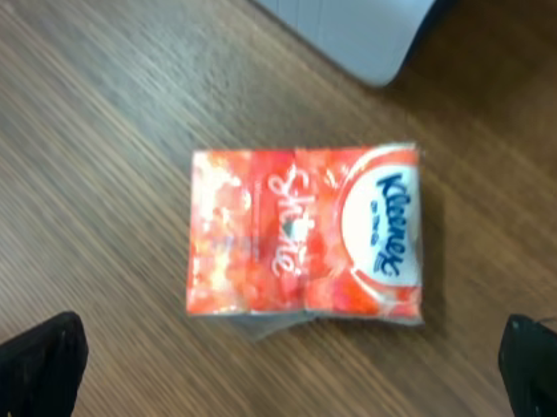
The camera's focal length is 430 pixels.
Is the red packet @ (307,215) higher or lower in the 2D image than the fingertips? The red packet @ (307,215) is higher in the 2D image.
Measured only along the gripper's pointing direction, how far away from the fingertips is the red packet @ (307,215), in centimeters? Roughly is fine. Something like 4 cm.
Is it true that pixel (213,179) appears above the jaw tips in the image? Yes.
